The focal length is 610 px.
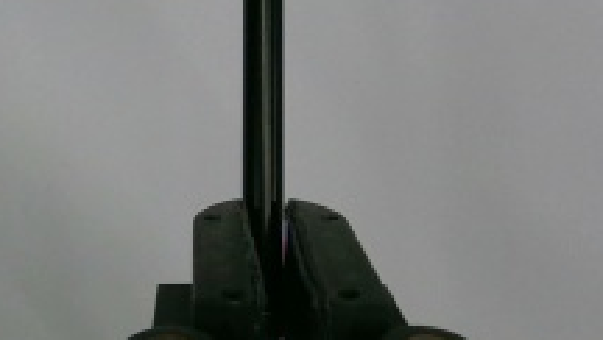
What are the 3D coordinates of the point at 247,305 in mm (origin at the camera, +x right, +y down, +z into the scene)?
(-7, 16, 73)

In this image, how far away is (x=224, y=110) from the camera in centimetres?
23.0

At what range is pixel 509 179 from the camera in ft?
0.827

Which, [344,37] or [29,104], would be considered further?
[344,37]

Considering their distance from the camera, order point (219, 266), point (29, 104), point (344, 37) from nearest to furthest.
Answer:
point (219, 266) < point (29, 104) < point (344, 37)

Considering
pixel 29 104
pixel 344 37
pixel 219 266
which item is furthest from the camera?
pixel 344 37

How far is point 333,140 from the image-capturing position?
0.782 ft

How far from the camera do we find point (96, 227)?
0.702ft

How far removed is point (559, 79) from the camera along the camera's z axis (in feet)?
0.860

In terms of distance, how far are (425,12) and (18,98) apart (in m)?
0.161

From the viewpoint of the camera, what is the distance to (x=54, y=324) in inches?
8.12

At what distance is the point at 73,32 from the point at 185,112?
0.169 feet

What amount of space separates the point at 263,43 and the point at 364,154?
0.151 m

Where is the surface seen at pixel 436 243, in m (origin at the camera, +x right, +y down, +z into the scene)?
(0.051, 0.029, 0.242)

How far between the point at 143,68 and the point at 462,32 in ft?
0.414

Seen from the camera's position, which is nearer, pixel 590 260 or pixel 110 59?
pixel 110 59

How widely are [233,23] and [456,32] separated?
0.089 m

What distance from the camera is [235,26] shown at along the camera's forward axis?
0.235 metres

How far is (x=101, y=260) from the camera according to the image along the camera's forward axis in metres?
0.213

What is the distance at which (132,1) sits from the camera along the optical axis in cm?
22.8

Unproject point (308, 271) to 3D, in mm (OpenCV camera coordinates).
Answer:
(1, 14, 82)
